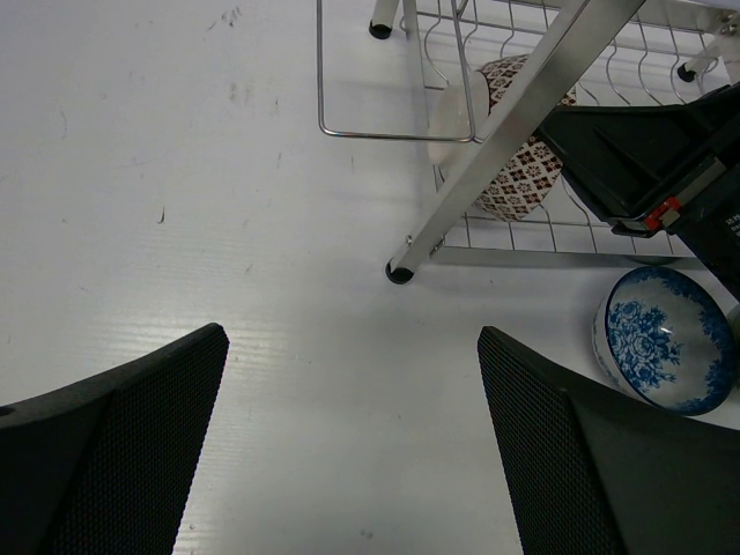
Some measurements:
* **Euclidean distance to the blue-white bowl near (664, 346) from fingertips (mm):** 360
